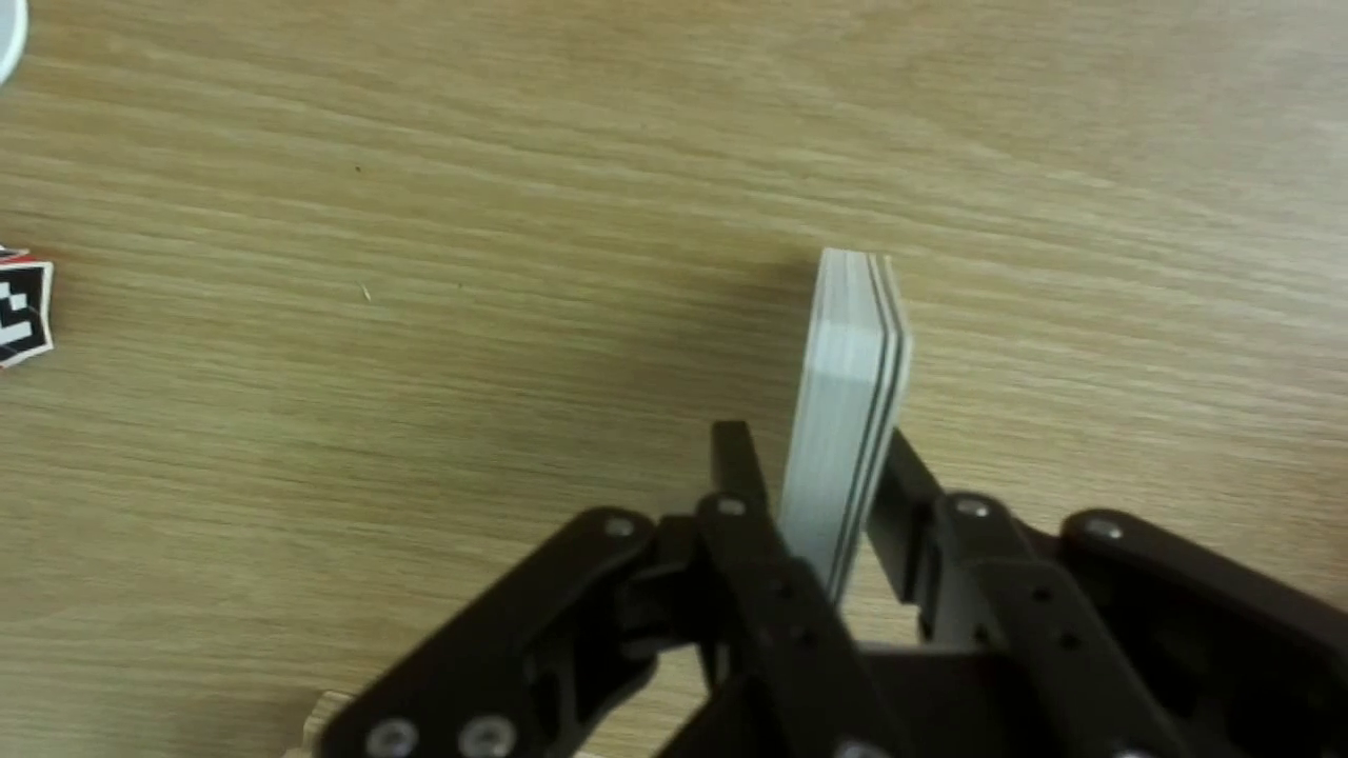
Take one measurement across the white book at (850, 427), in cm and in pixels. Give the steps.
Physical span ≈ 1.7 cm
Edge pixels: (795, 418), (891, 434)
Apparent span = sqrt((891 - 795)^2 + (434 - 418)^2) = 97 px
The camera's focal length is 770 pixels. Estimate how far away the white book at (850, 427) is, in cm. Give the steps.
Depth = focal length * physical span / apparent span = 770 * 1.7 / 97 = 13.5 cm
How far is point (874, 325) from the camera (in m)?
0.138
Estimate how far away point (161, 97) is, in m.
0.207
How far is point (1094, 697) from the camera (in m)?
0.077
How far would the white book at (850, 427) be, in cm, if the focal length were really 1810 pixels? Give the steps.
Depth = focal length * physical span / apparent span = 1810 * 1.7 / 97 = 31.7 cm
